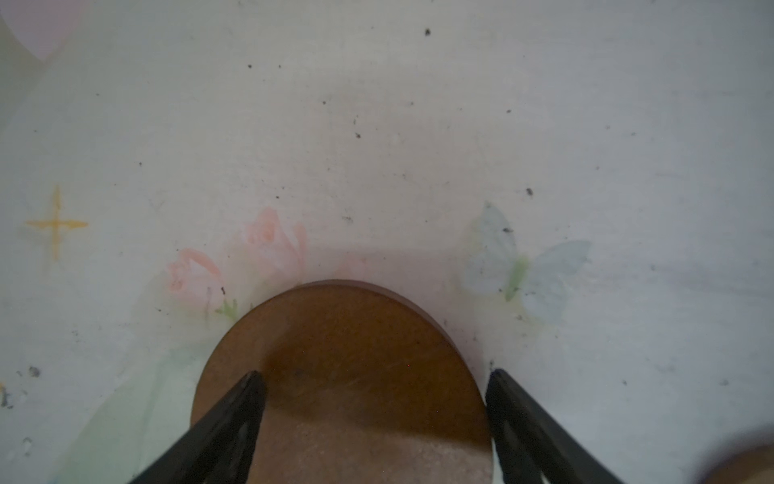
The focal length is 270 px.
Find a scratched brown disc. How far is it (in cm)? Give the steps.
Pixel: (375, 412)
Edge pixels: (198, 382), (474, 382)
Size in pixels = 474 - 198 = 276 px
Actual size ≈ 9.5 cm
Depth = focal length * actual size / size in pixels = 270 * 9.5 / 276 = 9.3 cm
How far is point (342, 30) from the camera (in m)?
0.107
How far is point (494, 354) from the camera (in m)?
0.101
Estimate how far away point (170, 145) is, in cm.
11.4
